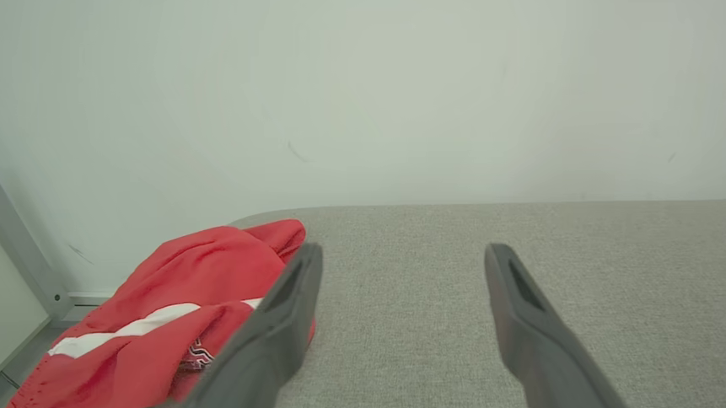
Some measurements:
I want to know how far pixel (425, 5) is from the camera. Around 0.524 metres
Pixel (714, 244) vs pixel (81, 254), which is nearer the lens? Pixel (714, 244)
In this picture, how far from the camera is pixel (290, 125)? Around 0.617 metres
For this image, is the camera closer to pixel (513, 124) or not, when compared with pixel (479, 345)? No
